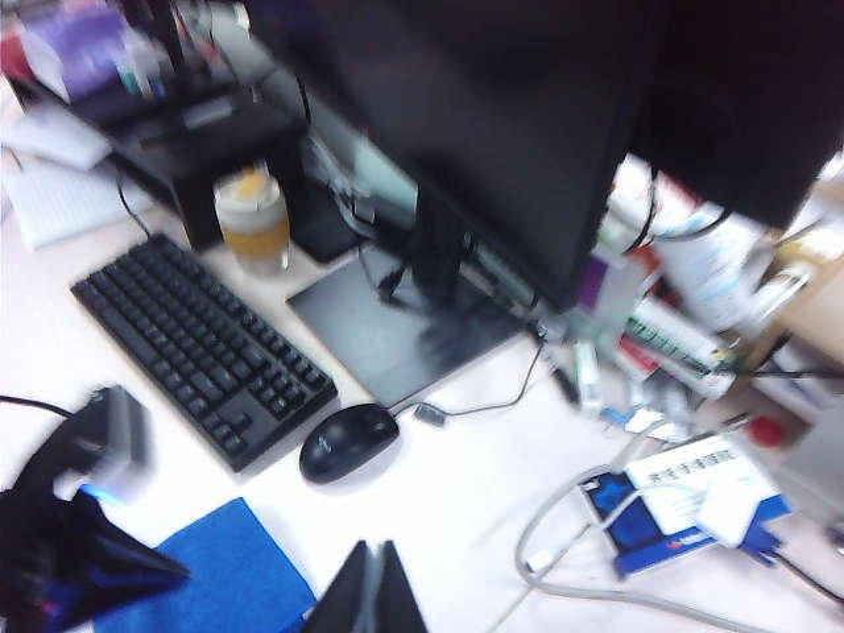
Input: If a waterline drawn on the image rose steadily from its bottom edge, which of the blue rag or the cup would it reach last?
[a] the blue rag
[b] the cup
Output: b
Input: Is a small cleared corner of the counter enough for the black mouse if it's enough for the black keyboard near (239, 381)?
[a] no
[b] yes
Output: b
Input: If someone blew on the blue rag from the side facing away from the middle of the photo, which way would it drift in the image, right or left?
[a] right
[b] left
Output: a
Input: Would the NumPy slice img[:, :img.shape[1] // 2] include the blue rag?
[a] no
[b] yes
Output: b
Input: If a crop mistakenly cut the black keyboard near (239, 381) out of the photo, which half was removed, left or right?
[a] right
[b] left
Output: b
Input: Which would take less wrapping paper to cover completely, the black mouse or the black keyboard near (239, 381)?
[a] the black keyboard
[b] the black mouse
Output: b
